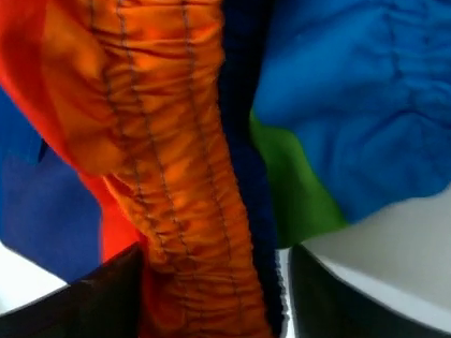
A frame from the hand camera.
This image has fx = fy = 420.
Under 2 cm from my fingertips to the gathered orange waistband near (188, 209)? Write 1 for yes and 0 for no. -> 0
